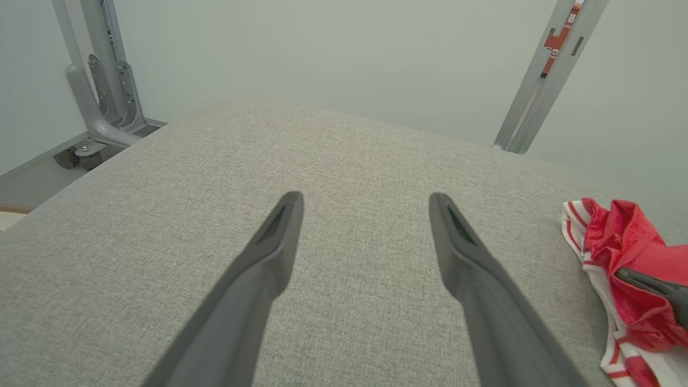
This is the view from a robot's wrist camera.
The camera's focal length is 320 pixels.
Report the depth value at the point at (102, 357).
A. 35 cm
B. 9 cm
C. 17 cm

C

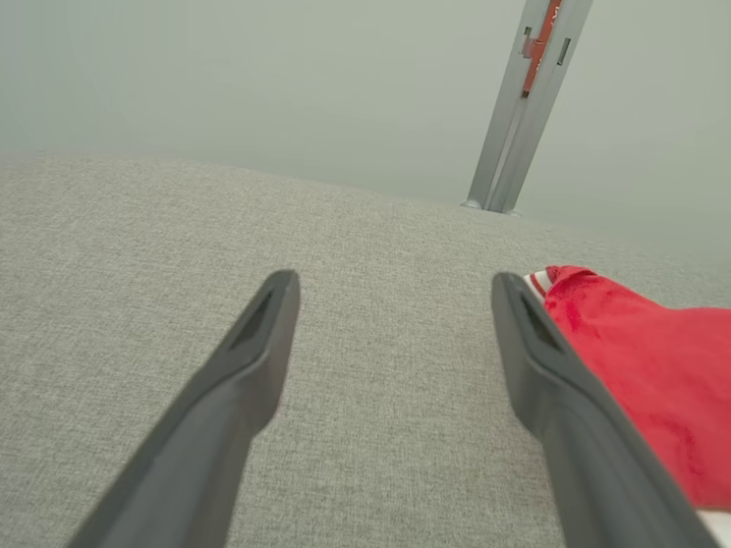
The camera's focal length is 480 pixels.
Report the depth value at the point at (657, 156).
A. 69 cm
B. 39 cm
C. 123 cm
D. 217 cm

A

